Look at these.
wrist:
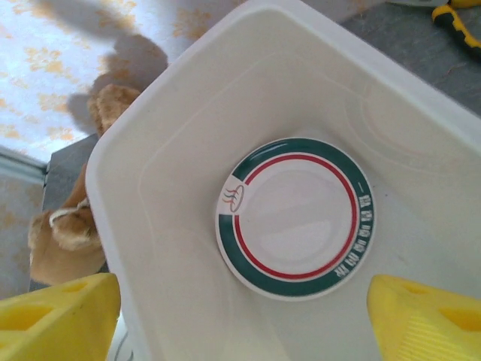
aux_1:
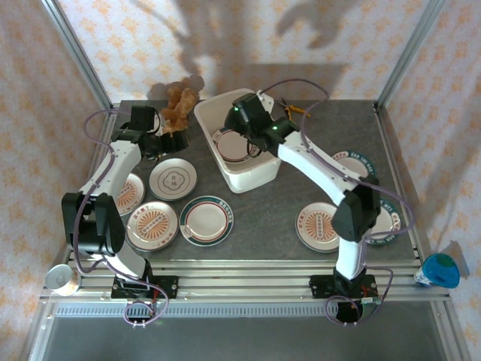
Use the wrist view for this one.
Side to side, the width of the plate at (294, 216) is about 17.5 centimeters.
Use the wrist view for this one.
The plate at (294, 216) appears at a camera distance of 33.5 centimeters.
